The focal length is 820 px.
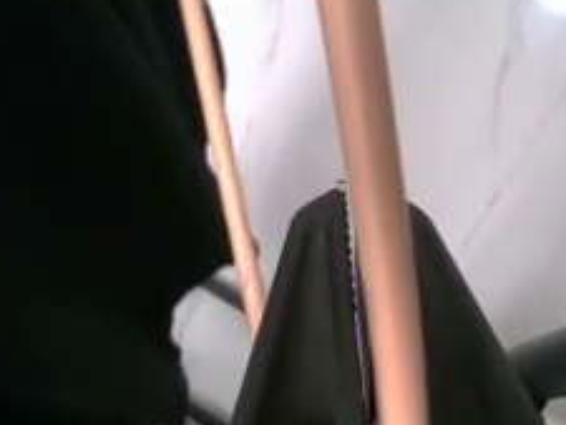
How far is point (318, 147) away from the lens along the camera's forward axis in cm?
108.8

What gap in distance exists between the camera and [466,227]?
1058 mm

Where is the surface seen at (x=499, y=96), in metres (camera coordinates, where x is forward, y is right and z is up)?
(1.108, 0.293, 0.155)

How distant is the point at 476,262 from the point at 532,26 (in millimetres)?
350

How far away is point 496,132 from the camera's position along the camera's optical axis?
1095 millimetres

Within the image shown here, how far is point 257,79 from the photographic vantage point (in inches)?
43.79

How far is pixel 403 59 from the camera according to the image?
112.8cm

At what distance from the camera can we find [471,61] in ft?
3.683

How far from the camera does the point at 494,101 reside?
3.629 feet

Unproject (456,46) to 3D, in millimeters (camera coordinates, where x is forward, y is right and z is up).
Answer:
(1128, 239, 227)

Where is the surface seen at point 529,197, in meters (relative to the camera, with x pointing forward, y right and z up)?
(1.070, 0.323, 0.019)

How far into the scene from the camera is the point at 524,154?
108.6 cm

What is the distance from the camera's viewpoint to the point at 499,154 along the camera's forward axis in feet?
3.561
